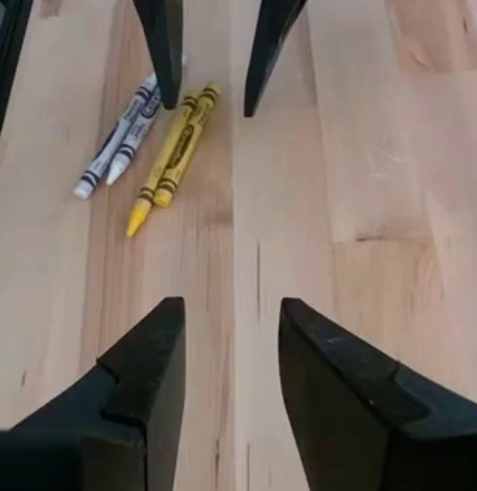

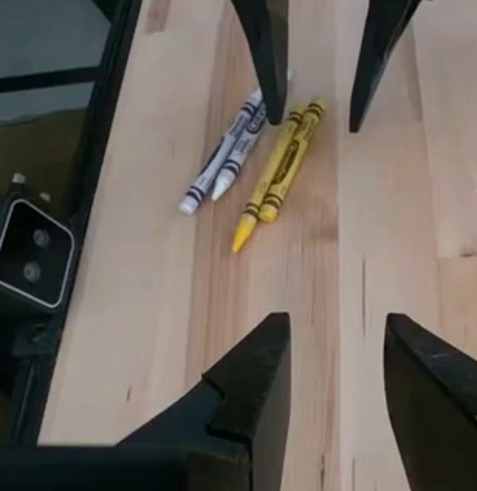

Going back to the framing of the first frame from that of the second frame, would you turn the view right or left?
Right.
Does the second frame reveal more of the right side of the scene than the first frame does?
No.
